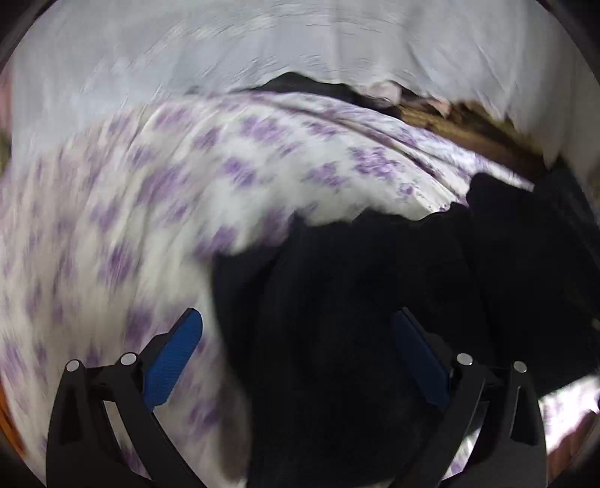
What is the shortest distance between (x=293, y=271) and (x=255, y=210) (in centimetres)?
9.0

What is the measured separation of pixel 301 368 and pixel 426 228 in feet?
0.53

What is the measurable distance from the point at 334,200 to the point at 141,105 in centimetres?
44.1

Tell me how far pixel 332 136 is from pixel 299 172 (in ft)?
0.31

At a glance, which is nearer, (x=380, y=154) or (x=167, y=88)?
(x=380, y=154)

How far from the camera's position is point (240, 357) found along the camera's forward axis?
0.432 ft

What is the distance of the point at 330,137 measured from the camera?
0.972ft

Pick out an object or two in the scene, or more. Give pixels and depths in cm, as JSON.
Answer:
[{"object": "floral bedsheet", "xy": [157, 209], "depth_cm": 18.9}]

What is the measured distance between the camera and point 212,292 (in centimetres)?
15.3

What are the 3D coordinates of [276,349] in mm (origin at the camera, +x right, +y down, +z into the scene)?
(-12, 62, 129)

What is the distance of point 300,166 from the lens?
0.856 feet

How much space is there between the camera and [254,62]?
0.37 m

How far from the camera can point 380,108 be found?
17.53 inches

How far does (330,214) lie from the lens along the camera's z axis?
0.23m

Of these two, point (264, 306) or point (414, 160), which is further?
point (414, 160)

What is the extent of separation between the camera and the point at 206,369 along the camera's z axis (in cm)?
12.2

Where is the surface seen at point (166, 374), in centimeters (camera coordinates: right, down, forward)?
(-5.1, 5.0, 6.9)

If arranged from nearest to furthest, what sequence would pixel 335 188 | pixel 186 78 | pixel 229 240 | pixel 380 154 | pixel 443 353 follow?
pixel 443 353 < pixel 229 240 < pixel 335 188 < pixel 380 154 < pixel 186 78
